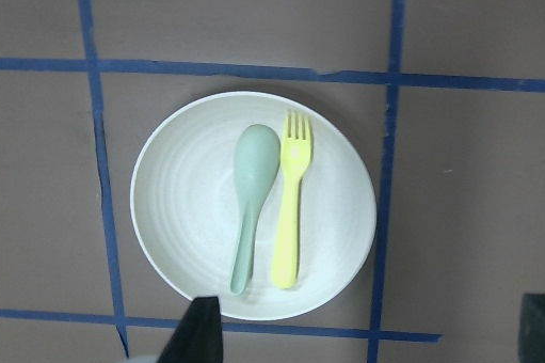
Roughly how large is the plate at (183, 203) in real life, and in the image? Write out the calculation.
Real span: about 20.0 cm
Opposite edges: (130, 206), (374, 206)
Span in pixels = 374 - 130 = 244 px
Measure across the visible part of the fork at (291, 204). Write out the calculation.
Real span: about 15.5 cm
Opposite edges: (285, 288), (299, 113)
Span in pixels = sqrt((299 - 285)^2 + (288 - 113)^2) = 176 px
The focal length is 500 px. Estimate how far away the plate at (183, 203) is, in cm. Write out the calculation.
Depth = focal length * real span / span in pixels = 500 * 20.0 / 244 = 41.0 cm
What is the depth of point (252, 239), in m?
0.432
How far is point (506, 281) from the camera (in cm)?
44.6
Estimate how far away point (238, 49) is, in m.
0.389
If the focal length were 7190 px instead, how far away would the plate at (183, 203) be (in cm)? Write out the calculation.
Depth = focal length * real span / span in pixels = 7190 * 20.0 / 244 = 589.3 cm
